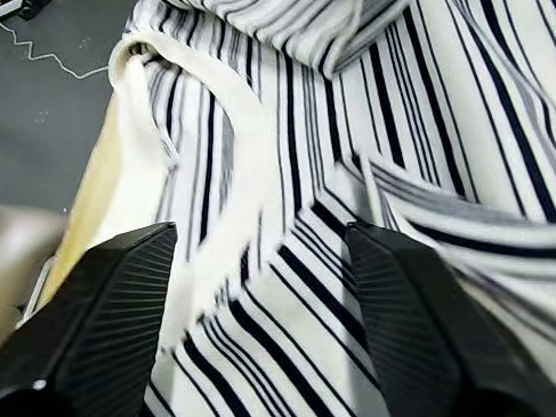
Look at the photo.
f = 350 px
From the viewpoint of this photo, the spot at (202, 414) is 9.7 cm away.
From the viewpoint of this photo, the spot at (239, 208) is 12.6 cm away.
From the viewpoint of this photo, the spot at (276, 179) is 12.7 cm away.
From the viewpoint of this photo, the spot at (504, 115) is 10.5 cm away.
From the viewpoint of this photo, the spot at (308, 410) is 9.0 cm away.
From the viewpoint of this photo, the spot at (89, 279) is 6.5 cm away.
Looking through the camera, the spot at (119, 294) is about 6.7 cm away.
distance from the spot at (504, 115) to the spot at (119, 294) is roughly 11.4 cm
